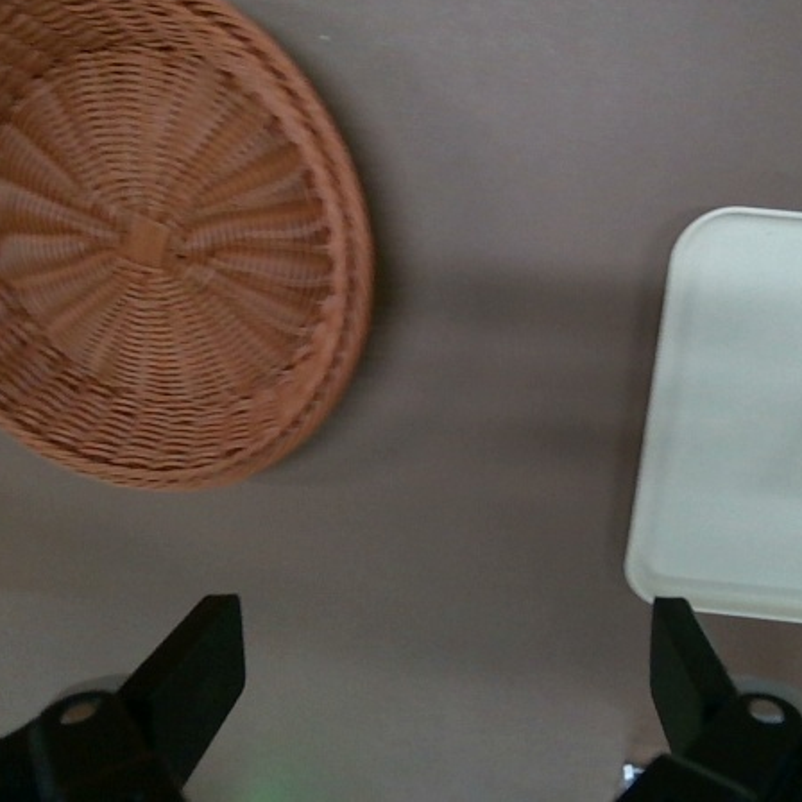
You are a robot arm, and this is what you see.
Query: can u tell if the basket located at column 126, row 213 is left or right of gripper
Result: left
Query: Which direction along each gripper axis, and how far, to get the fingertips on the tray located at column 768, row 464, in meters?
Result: right 0.18 meters, down 0.05 meters, forward 0.27 meters
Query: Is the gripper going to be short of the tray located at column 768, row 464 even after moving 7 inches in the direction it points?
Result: yes
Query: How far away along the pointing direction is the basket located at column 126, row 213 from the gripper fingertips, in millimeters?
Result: 278 millimeters
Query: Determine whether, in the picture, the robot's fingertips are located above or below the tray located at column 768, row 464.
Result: below
